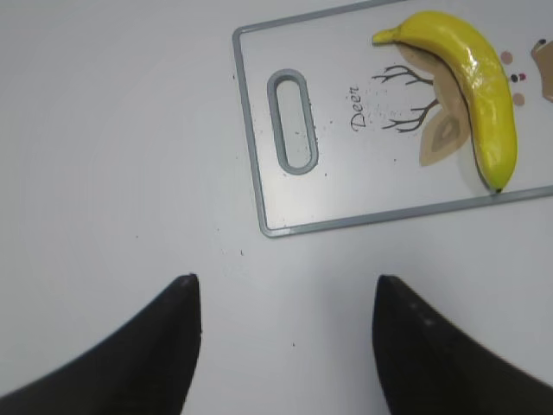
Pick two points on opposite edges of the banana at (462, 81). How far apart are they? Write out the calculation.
Physical size ≈ 15.4 cm
Edges: (410, 17), (517, 149)
Apparent size = √((517 − 410)² + (149 − 17)²) = 170 px
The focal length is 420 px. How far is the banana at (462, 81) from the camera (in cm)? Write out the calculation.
Distance from the camera = focal length × physical size / apparent size = 420 × 15.4 / 170 = 38.0 cm
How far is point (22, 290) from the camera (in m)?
0.434
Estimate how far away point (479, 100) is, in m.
0.374
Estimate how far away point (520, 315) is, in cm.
37.6
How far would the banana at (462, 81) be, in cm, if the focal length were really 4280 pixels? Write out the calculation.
Distance from the camera = focal length × physical size / apparent size = 4280 × 15.4 / 170 = 387.7 cm
